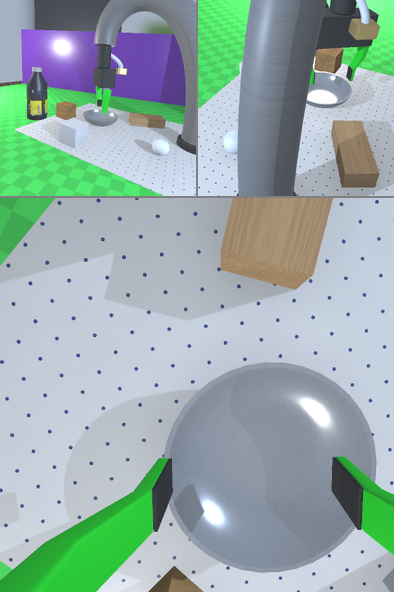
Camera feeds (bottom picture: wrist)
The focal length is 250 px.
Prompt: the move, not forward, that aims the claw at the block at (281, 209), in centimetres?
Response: Slide 1.6 cm right and 13.7 cm up.

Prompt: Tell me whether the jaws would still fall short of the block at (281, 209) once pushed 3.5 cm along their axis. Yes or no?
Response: no

